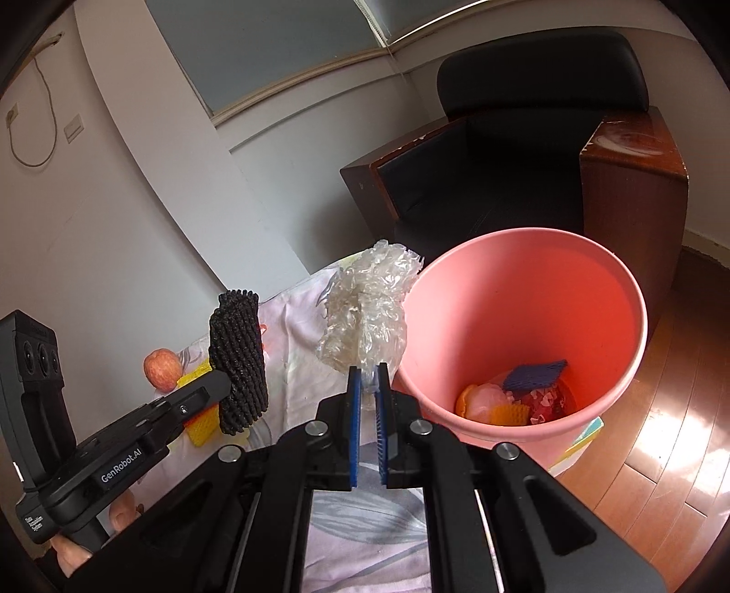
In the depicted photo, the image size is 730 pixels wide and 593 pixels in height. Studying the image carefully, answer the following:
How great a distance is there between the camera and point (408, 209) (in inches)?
32.08

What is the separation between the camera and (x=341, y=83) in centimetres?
98.8

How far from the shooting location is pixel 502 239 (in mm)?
277

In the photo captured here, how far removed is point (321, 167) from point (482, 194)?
0.744 meters

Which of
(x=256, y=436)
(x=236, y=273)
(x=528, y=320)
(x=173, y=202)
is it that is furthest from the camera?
(x=236, y=273)

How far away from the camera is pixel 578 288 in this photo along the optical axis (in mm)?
234

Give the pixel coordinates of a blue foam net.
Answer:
[539, 372]

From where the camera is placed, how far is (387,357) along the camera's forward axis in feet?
0.411

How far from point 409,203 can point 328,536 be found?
82.0 centimetres

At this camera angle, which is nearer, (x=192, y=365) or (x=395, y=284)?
(x=395, y=284)

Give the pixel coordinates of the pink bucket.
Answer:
[639,329]

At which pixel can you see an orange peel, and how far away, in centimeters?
(468,399), 33.4 centimeters

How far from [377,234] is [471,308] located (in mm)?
679

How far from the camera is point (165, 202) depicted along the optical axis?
2.274ft

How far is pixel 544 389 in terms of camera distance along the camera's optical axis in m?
0.298

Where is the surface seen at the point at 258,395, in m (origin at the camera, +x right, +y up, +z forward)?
(-0.078, -0.068, 0.185)

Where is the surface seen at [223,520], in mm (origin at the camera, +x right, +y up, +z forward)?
(-33, -50, 43)

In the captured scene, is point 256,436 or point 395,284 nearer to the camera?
point 395,284

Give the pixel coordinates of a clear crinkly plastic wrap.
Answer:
(370, 306)

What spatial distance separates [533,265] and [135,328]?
1.256 meters

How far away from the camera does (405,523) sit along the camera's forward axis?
140 mm
